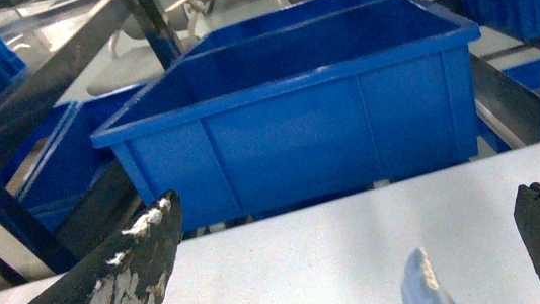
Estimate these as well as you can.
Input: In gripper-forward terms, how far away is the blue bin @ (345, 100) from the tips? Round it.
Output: 0.33 metres
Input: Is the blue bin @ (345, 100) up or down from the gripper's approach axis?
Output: down
